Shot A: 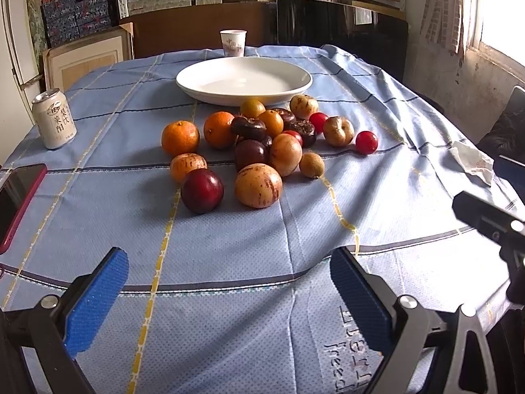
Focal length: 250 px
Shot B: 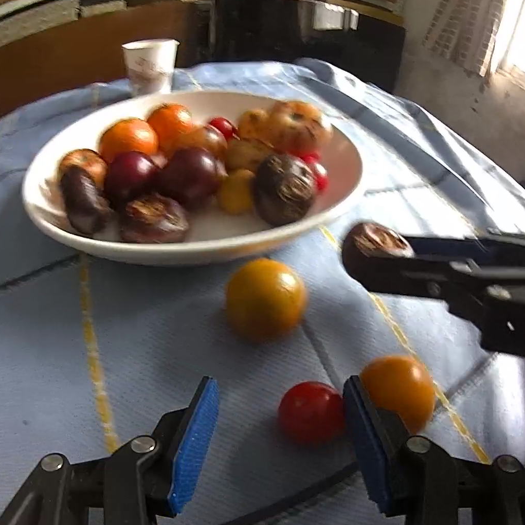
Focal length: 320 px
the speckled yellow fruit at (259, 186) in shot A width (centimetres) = 4
